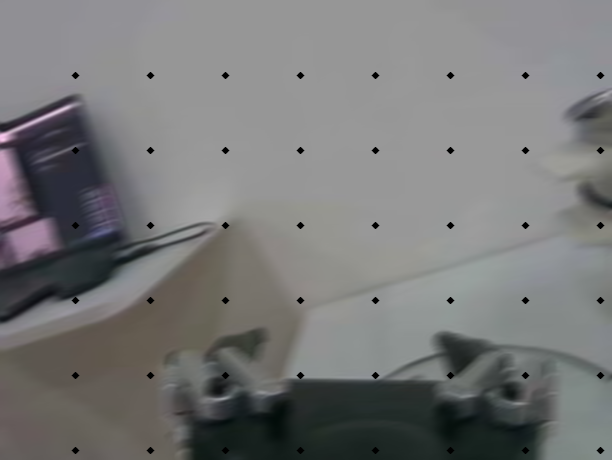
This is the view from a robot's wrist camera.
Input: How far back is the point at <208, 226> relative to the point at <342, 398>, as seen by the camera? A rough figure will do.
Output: ~18 in
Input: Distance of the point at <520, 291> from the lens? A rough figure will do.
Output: ~22 in
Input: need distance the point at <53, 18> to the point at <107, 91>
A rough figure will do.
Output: ~5 in
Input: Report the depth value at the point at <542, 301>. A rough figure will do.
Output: ~20 in
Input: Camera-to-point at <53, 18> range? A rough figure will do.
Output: ~28 in
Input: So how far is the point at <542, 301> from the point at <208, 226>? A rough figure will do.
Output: ~17 in
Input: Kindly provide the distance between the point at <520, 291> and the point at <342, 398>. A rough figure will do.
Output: ~19 in
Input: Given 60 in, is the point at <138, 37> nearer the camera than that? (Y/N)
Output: Y
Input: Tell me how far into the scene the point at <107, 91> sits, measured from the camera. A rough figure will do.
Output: ~29 in
